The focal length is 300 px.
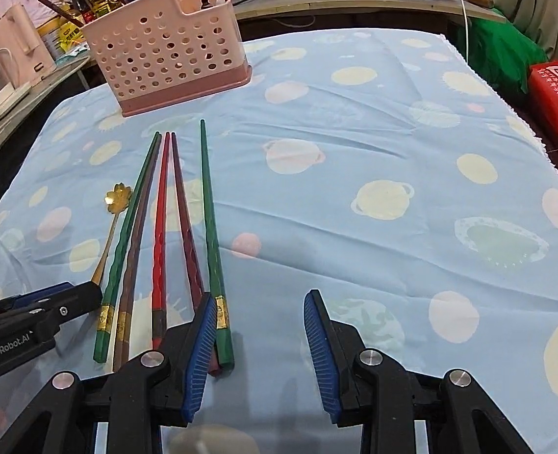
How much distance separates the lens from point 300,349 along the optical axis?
5.61 inches

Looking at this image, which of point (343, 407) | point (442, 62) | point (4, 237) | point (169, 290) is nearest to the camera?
point (343, 407)

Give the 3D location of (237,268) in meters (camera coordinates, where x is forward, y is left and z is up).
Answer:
(0.179, 0.025, -0.025)

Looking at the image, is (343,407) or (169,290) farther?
(169,290)

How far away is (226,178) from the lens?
0.231 metres

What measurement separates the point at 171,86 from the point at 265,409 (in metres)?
0.352

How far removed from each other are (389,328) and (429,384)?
0.069 metres

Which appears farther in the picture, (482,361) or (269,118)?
(269,118)

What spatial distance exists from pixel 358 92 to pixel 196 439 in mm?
313

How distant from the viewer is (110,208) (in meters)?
0.236

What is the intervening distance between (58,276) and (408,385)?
253 mm

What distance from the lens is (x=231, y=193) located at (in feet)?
0.720

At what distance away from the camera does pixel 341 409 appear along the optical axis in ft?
0.214

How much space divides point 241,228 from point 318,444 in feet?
0.448

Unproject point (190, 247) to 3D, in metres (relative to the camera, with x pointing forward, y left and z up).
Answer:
(0.193, 0.058, -0.014)

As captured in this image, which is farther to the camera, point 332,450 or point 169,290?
point 169,290

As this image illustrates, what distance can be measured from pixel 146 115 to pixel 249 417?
0.354 m

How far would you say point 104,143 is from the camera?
323 mm

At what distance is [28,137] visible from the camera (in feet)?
1.686

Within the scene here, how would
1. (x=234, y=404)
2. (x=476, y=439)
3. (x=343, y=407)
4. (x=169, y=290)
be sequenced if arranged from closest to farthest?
(x=476, y=439) < (x=343, y=407) < (x=234, y=404) < (x=169, y=290)

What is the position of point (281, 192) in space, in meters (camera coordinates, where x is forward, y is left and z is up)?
(0.211, -0.002, 0.024)

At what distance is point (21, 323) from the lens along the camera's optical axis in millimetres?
99

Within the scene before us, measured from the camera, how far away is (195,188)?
23.1cm
